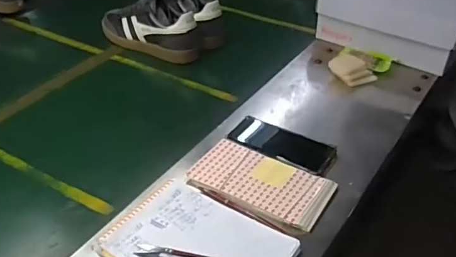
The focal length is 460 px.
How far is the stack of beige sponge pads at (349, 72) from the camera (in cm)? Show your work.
Endpoints: (339, 53), (368, 83)
Real size ≈ 8.0 cm
Size in pixels = √((368 - 339)² + (83 - 53)²) = 42 px
Depth = focal length · real size / size in pixels = 460 · 8.0 / 42 = 87.6 cm
